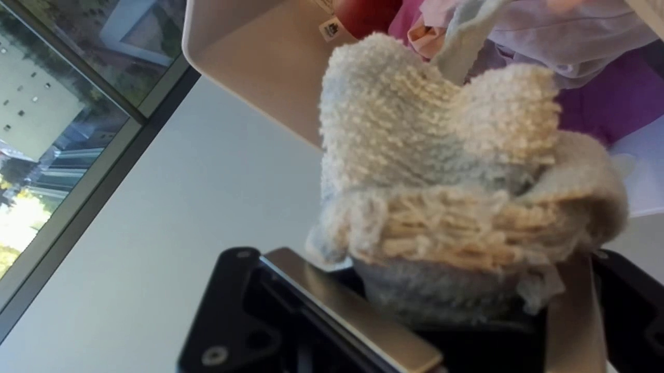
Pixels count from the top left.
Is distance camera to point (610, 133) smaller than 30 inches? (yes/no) Yes
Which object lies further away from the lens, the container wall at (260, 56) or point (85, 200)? point (85, 200)
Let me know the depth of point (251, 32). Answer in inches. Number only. 15.1
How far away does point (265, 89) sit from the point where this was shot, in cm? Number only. 38.6
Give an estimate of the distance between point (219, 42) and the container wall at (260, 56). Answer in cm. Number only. 4.2
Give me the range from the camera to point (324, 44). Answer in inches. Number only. 16.6
